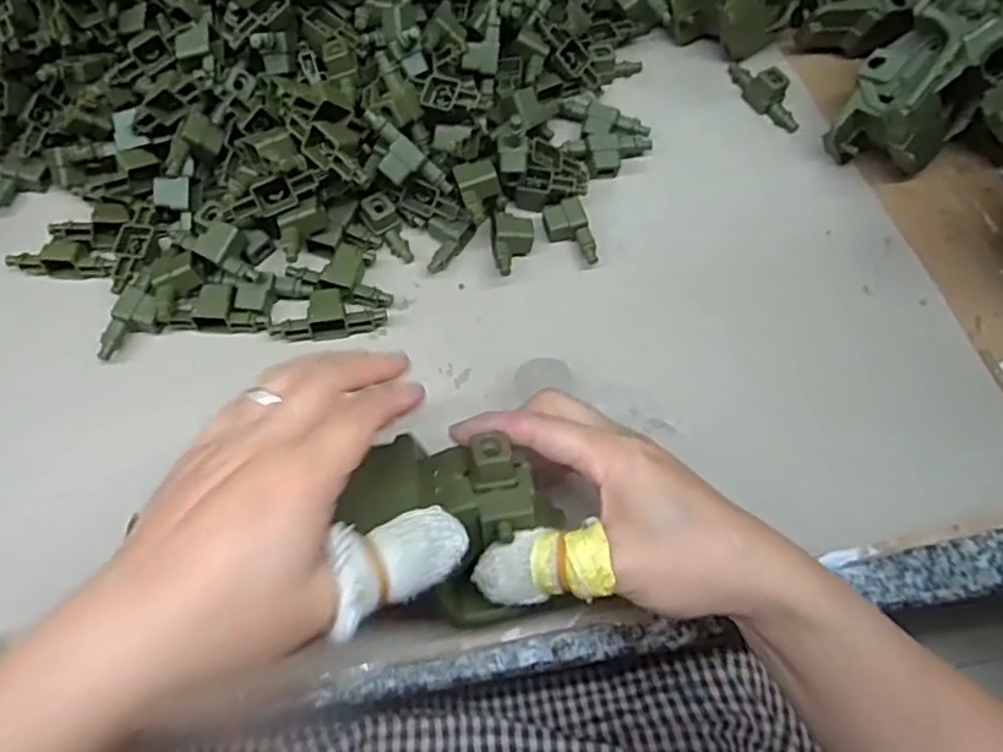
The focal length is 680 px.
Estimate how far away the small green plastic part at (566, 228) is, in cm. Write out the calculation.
Endpoints: (565, 197), (587, 266)
Real span ≈ 4.6 cm
Apparent span = √((587 - 565)² + (266 - 197)²) = 72 px
Distance = focal length · real span / apparent span = 680 · 4.6 / 72 = 43.4 cm
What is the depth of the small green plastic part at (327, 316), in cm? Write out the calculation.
Endpoints: (271, 314), (387, 310)
Real span ≈ 6.9 cm
Apparent span = √((387 - 271)² + (314 - 310)²) = 116 px
Distance = focal length · real span / apparent span = 680 · 6.9 / 116 = 40.4 cm
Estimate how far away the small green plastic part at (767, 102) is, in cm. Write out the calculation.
Endpoints: (729, 64), (797, 127)
Real span ≈ 6.7 cm
Apparent span = √((797 - 729)² + (127 - 64)²) = 93 px
Distance = focal length · real span / apparent span = 680 · 6.7 / 93 = 49.0 cm
